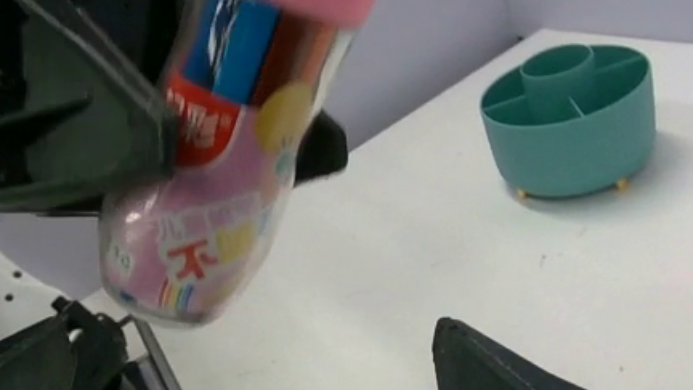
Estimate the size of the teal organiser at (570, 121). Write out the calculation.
Physical size ≈ 14.3 cm
Edges: (562, 44), (576, 195)
Apparent size = √((576 - 562)² + (195 - 44)²) = 152 px
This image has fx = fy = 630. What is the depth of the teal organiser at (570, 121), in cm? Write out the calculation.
Depth = focal length × physical size / apparent size = 630 × 14.3 / 152 = 59.3 cm
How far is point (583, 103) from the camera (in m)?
0.561
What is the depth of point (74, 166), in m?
0.168
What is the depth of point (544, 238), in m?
0.574
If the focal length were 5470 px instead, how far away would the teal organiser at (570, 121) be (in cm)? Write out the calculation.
Depth = focal length × physical size / apparent size = 5470 × 14.3 / 152 = 514.6 cm
